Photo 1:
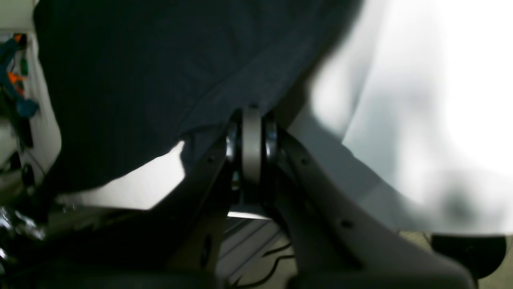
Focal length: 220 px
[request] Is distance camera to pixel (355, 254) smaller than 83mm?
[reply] Yes.
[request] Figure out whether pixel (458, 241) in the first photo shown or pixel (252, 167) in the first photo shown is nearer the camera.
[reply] Pixel (252, 167) in the first photo shown.
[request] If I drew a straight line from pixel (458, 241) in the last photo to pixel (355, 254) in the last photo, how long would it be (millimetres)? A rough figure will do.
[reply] 836mm.
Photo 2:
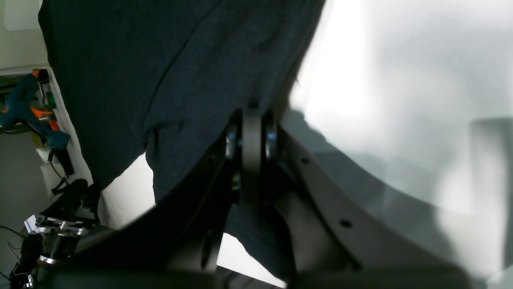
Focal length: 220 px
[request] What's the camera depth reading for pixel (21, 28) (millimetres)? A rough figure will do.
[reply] 528mm.
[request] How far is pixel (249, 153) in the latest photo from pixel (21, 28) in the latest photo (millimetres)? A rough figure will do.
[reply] 779mm.
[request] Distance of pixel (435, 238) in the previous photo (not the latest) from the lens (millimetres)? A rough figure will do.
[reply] 657mm.
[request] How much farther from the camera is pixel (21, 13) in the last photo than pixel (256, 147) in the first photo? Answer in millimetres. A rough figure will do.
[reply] 435mm.
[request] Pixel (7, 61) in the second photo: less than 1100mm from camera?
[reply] Yes.
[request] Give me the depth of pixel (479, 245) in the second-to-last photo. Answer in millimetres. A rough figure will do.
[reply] 592mm.
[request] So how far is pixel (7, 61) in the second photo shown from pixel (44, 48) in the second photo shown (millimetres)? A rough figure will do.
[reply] 81mm.
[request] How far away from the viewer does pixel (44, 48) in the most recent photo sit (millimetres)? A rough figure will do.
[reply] 545mm.
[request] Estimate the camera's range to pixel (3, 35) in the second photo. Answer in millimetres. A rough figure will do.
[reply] 505mm.
